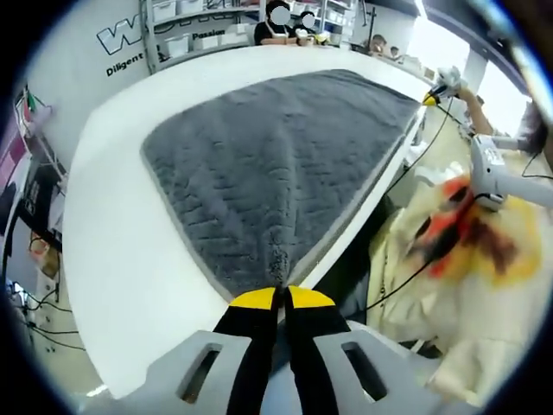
**Question:** How far back from the lens is the grey fluffy towel located at (276, 163), in cm? Digits only.
**Answer:** 18.6

**Question:** How far back from the lens is the spot at pixel (353, 69), in cm? Digits only.
**Answer:** 55.6

**Question:** How far back from the lens is the long white tabletop located at (130, 251), in cm? Digits only.
**Answer:** 13.8

**Question:** How far back from the lens is the spot at pixel (143, 249), in cm? Digits only.
**Answer:** 14.1

**Question:** How far back from the lens is the spot at pixel (238, 357), in cm? Digits only.
**Answer:** 4.8

